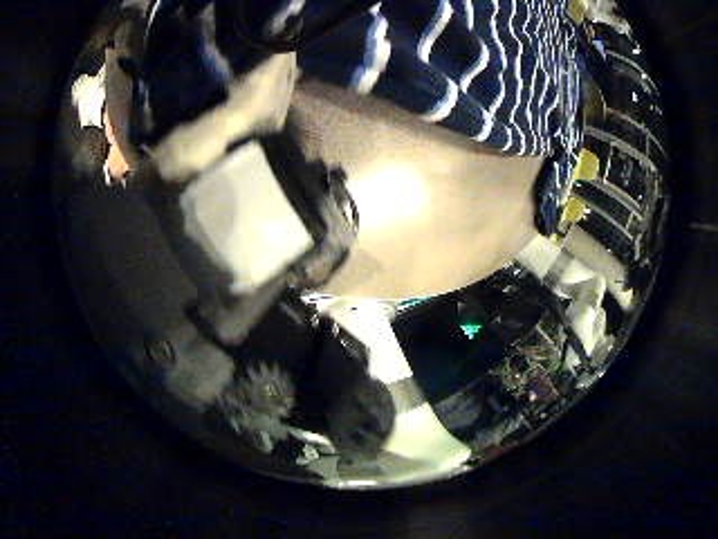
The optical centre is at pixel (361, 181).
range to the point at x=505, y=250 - 17.1 centimeters.
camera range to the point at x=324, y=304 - 18.2 centimeters.
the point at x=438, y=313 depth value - 28.5 centimeters.
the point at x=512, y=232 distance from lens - 15.7 centimeters.
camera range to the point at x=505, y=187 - 11.6 centimeters.
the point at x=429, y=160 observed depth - 8.4 centimeters.
